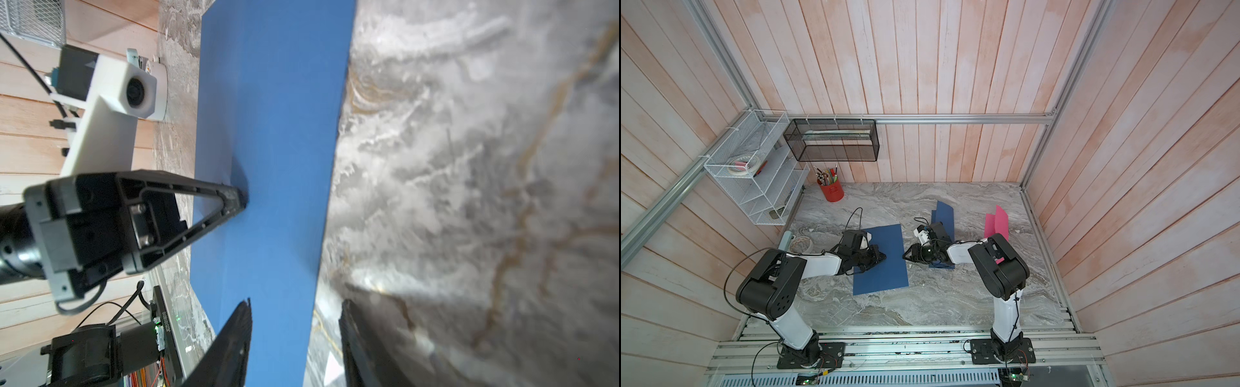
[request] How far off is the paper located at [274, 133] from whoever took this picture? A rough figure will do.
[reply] 133 millimetres
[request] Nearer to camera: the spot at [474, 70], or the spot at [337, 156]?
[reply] The spot at [474, 70]
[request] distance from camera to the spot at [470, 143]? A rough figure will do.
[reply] 63 millimetres
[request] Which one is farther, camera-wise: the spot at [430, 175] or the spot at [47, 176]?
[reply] The spot at [47, 176]
